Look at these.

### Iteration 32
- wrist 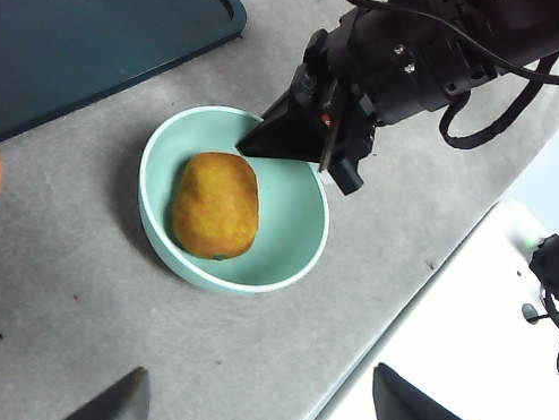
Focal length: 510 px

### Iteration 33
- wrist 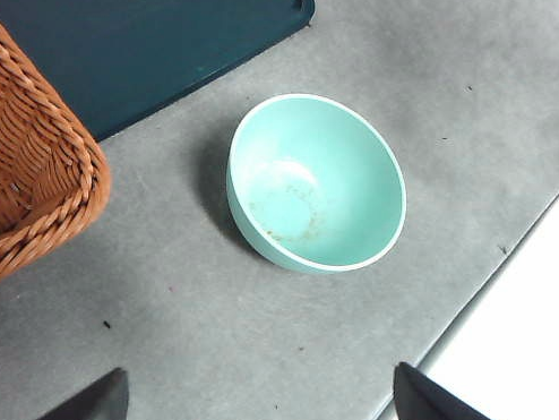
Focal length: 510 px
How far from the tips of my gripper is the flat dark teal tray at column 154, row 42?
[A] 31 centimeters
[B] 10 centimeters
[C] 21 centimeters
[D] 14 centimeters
[A]
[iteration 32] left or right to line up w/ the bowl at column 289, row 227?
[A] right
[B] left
[A]
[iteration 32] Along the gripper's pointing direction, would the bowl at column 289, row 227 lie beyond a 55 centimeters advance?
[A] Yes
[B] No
[B]
